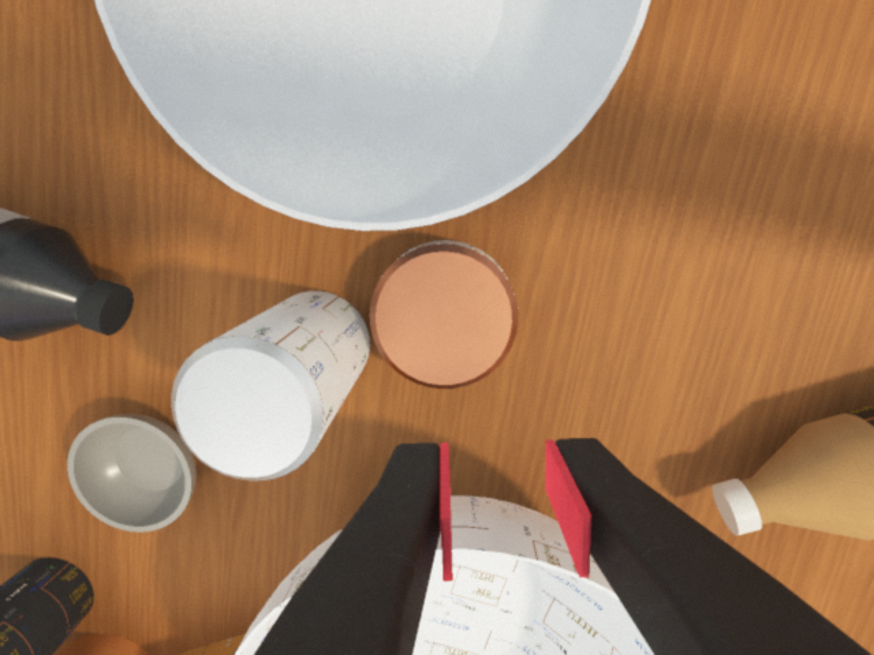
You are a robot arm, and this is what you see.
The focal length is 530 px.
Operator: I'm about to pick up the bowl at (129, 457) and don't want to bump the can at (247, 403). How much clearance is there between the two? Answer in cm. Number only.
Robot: 7.4
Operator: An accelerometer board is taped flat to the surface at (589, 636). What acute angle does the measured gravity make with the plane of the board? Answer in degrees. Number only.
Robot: 45
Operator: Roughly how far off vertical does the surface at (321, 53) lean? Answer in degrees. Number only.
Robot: 90
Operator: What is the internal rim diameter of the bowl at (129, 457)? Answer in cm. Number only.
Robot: 7.3
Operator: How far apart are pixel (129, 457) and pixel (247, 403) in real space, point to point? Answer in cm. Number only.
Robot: 20.0
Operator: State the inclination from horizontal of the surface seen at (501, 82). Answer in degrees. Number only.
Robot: 32
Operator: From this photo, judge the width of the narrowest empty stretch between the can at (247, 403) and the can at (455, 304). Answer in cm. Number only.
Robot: 0.8
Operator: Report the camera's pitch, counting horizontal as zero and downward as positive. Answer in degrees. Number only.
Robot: 76
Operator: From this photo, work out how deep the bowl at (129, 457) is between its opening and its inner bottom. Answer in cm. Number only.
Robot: 2.2
